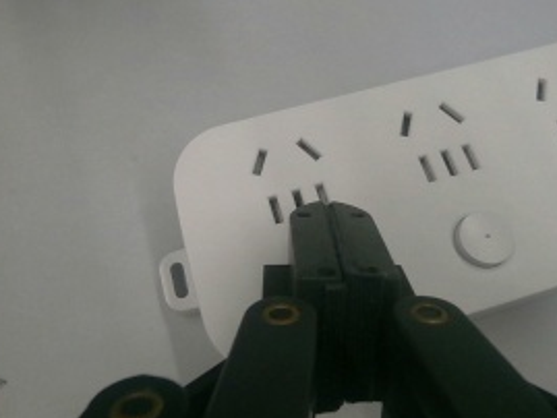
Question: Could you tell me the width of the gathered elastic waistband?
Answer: I don't see a gathered elastic waistband.

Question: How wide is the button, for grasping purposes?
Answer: Approximately 1.5 cm

